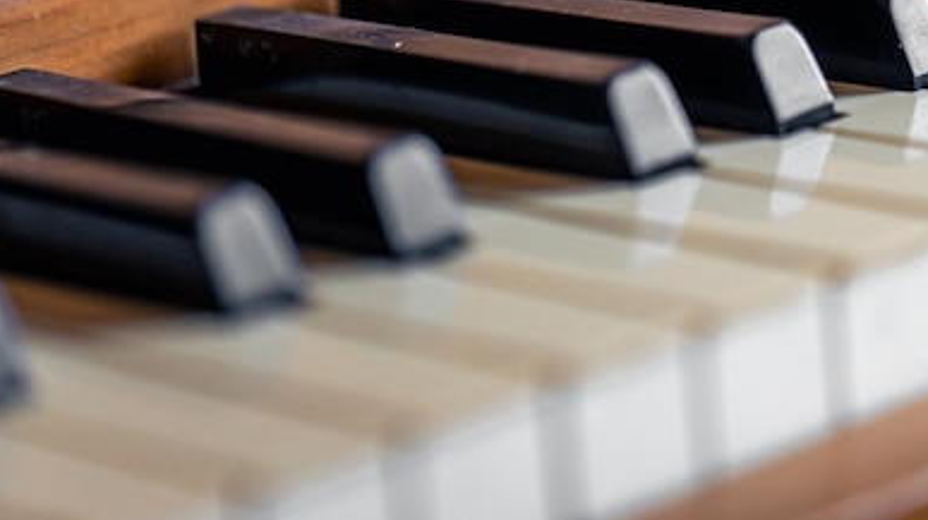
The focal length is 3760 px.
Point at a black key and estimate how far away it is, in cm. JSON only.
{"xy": [456, 89], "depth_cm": 56.9}
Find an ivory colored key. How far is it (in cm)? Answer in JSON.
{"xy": [804, 243], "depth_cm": 51.6}
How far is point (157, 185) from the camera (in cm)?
52.2
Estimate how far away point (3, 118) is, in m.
0.58
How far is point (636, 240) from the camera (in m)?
0.52
